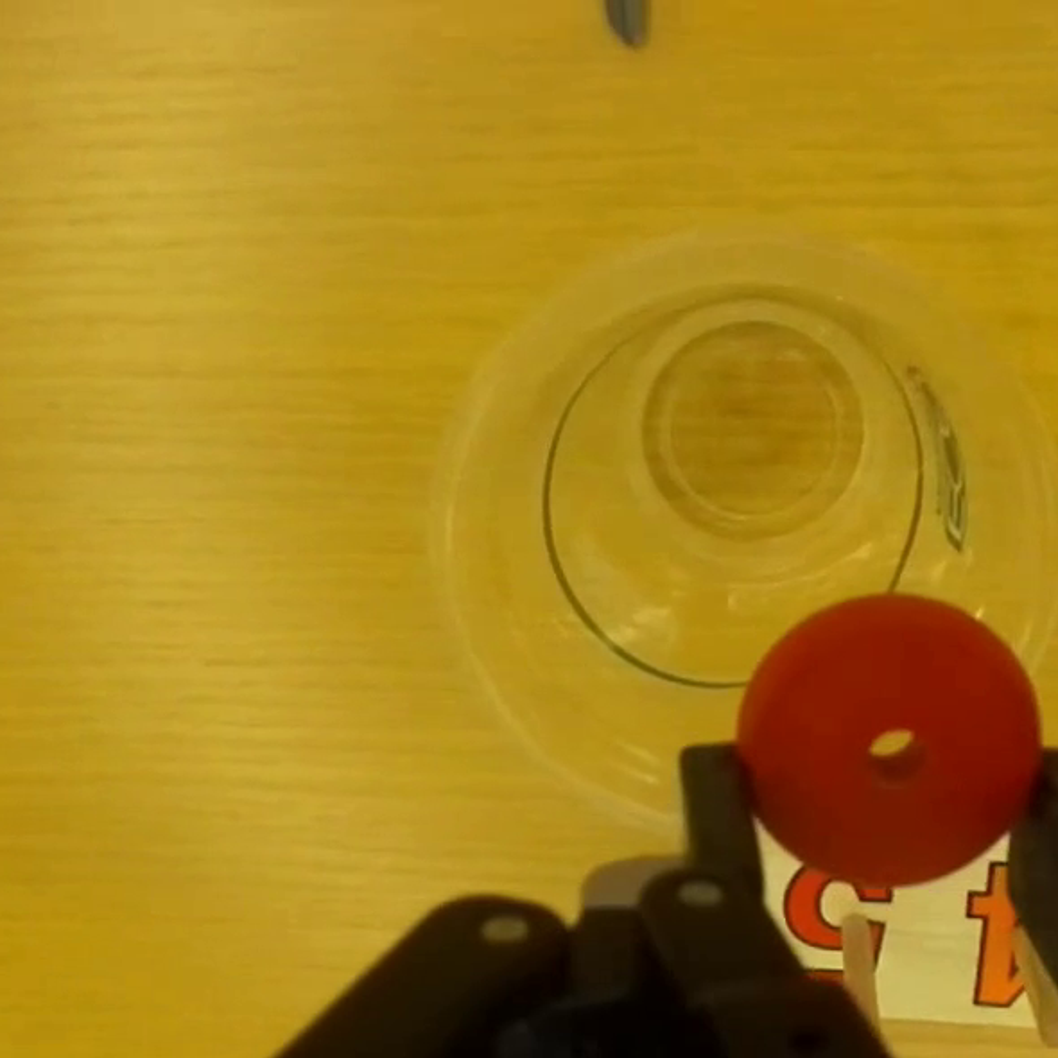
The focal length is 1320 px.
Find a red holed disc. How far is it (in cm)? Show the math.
Pixel: (893, 673)
Endpoints: (851, 600), (933, 879)
Span in pixels = √((933 - 851)² + (879 - 600)²) = 291 px
True span ≈ 3.6 cm
Distance = focal length · true span / span in pixels = 1320 · 3.6 / 291 = 16.3 cm
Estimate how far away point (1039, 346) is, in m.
0.286
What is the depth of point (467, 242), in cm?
28.7
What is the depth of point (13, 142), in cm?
28.7
